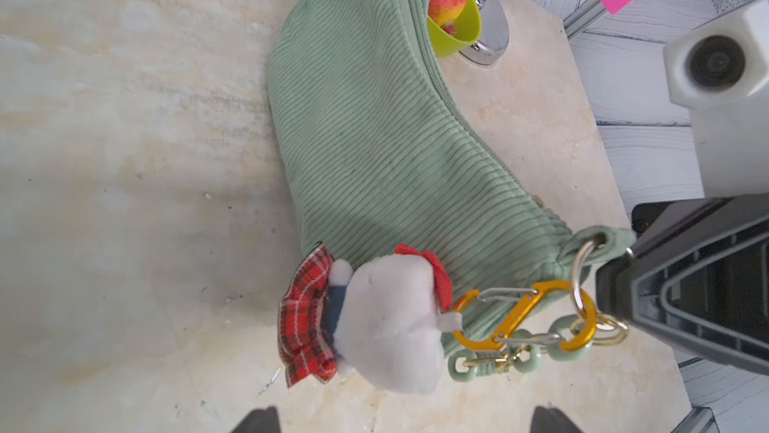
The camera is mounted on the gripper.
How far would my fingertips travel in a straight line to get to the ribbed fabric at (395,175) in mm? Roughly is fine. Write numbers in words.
one hundred ten millimetres
